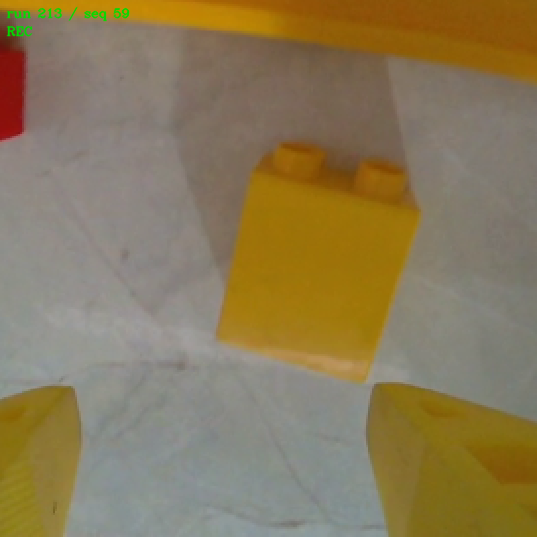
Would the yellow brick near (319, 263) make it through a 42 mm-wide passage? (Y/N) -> Y
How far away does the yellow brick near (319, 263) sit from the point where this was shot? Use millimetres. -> around 102 mm
